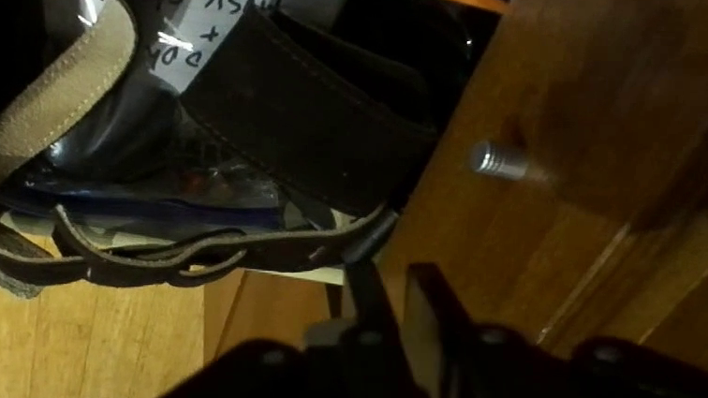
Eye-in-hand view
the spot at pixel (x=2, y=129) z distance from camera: 0.29 m
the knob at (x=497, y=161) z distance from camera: 0.25 m
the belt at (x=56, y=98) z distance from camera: 0.29 m
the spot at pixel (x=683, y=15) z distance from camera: 0.20 m
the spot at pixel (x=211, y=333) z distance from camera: 0.77 m
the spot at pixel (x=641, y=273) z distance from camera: 0.21 m
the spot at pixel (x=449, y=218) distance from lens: 0.29 m
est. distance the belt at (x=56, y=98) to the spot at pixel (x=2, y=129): 0.03 m
